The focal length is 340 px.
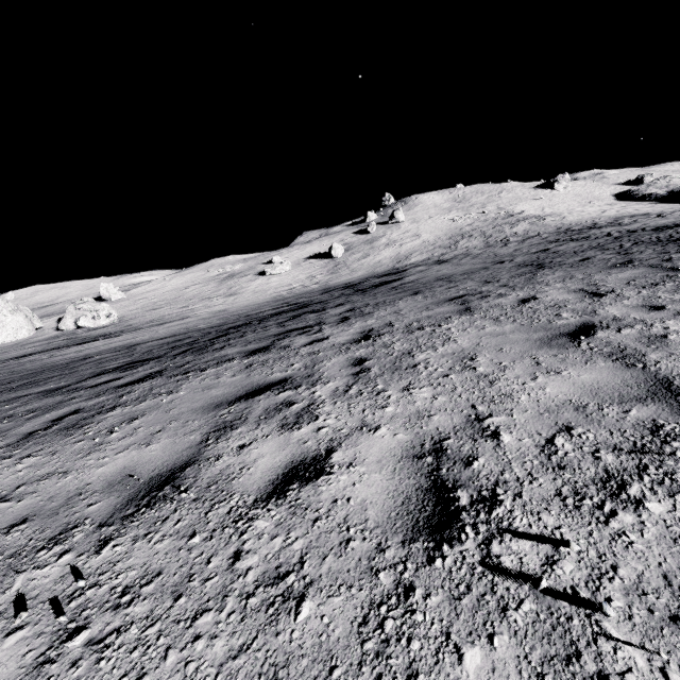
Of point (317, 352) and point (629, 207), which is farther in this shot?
point (629, 207)

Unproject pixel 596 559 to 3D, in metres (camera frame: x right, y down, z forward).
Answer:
(1.19, 1.02, 1.57)

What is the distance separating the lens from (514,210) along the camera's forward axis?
55906 mm

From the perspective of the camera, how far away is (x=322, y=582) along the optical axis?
1.70 meters

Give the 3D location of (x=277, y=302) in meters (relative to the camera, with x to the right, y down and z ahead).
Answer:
(-4.62, -2.80, 25.28)

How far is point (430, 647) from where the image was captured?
1.36 metres

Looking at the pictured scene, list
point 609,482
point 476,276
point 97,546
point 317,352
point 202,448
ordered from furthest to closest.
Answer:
point 476,276 > point 317,352 > point 202,448 > point 97,546 > point 609,482

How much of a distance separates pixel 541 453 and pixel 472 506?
706 mm

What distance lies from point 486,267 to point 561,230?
22.6m

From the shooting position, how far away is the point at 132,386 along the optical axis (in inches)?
225

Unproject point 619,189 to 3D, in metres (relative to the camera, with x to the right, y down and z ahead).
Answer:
(52.19, -28.02, 63.38)

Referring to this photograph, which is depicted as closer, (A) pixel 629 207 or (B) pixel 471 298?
(B) pixel 471 298

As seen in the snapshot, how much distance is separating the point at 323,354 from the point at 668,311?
15.4 ft

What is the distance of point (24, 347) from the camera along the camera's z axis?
88.4ft

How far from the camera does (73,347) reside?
20766mm

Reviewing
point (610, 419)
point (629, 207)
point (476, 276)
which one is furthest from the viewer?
point (629, 207)

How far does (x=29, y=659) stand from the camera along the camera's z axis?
1570 mm

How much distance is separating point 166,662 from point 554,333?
15.8 ft

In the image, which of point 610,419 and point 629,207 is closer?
point 610,419

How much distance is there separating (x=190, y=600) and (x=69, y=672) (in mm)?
507

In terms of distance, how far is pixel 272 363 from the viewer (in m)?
5.48

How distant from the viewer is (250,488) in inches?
98.1

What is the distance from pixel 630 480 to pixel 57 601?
10.7 feet
